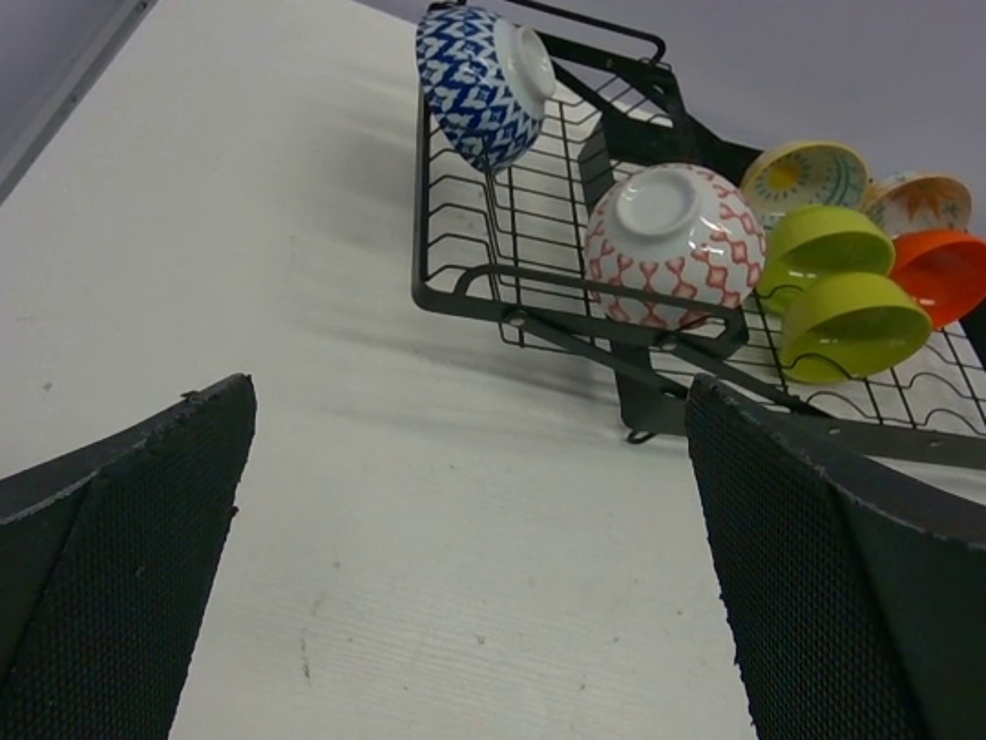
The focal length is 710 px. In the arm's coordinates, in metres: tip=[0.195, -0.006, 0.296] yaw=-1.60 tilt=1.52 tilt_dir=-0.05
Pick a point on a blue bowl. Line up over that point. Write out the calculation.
Blue bowl: at (486, 72)
Going straight down, the gripper lands at: (298, 685)
Gap right in the picture: about 0.043 m
Gap up in the picture: about 0.310 m
Picture right, in the arm's axes = (cos(yaw), sin(yaw)) = (cos(-1.60), sin(-1.60)) = (-0.029, -1.000)
Picture up, in the arm's axes = (-sin(yaw), cos(yaw)) = (1.000, -0.029)
Move = gap right * picture right + gap up * picture up = 0.043 * (-0.029, -1.000) + 0.310 * (1.000, -0.029) = (0.309, -0.052) m
New position = tip + move = (0.195, -0.006) + (0.309, -0.052) = (0.504, -0.058) m
Distance to move = sqrt(0.309^2 + (-0.052)^2) = 0.313 m
Lined up to begin with (within 0.02 m)? 0.313 >= 0.02, so no
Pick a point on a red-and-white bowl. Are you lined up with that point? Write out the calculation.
Red-and-white bowl: at (674, 229)
Going straight down, the gripper lands at: (298, 685)
Gap right in the picture: about 0.157 m
Gap up in the picture: about 0.214 m
Picture right, in the arm's axes = (cos(yaw), sin(yaw)) = (cos(-1.60), sin(-1.60)) = (-0.029, -1.000)
Picture up, in the arm's axes = (-sin(yaw), cos(yaw)) = (1.000, -0.029)
Move = gap right * picture right + gap up * picture up = 0.157 * (-0.029, -1.000) + 0.214 * (1.000, -0.029) = (0.209, -0.163) m
New position = tip + move = (0.195, -0.006) + (0.209, -0.163) = (0.404, -0.169) m
Distance to move = sqrt(0.209^2 + (-0.163)^2) = 0.265 m
Lined up (within 0.02 m)? 0.265 >= 0.02, so no
